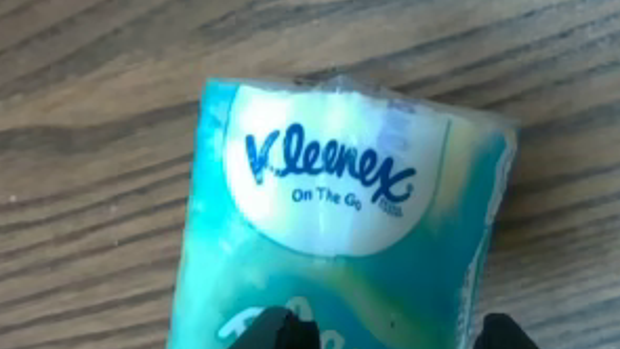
The point at (558, 215) lies at roughly 13 cm from the camera.
The camera depth at the point at (259, 297) is 11 cm.
As for the point at (364, 171) and the point at (181, 154), the farther away is the point at (181, 154).
The estimated depth of the point at (352, 80) from the camera is 13 cm.
The camera depth at the point at (301, 219) is 11 cm.
By my estimate, the point at (255, 276) is 11 cm from the camera.
